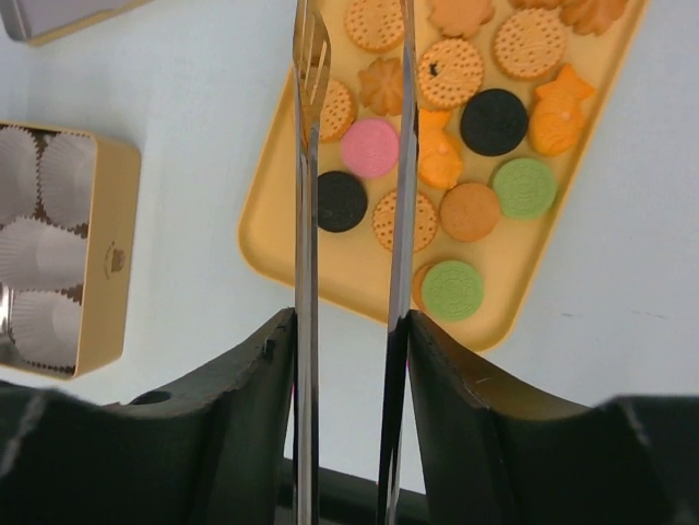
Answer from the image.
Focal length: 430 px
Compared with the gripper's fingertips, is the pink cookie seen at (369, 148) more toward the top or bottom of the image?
top
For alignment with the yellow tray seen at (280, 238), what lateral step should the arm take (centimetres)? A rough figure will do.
left 6 cm
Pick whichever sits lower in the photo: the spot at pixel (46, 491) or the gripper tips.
the spot at pixel (46, 491)
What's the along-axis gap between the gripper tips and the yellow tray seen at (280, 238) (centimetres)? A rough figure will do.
15 cm
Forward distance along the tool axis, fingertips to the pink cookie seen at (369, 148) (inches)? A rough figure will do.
7 in
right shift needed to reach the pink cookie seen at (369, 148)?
yes
